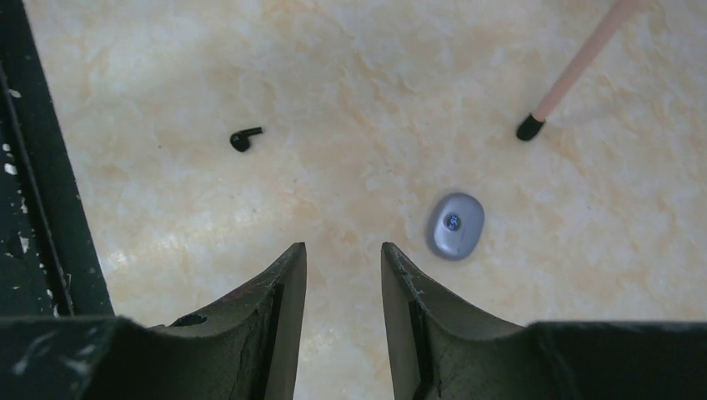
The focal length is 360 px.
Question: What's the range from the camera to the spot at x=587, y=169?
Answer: About 0.378 m

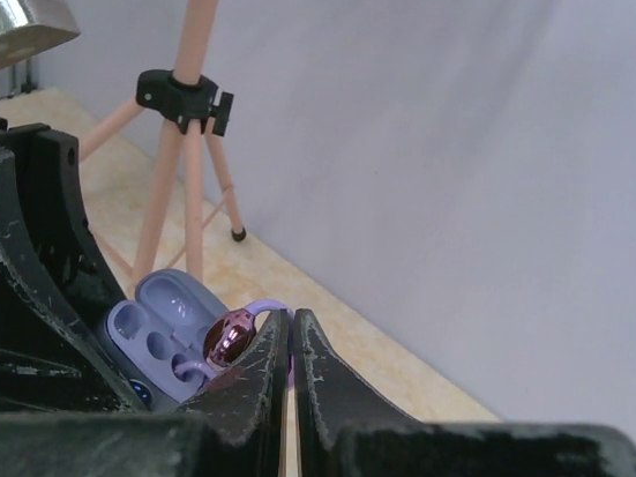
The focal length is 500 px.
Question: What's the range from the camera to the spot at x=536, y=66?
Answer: About 0.455 m

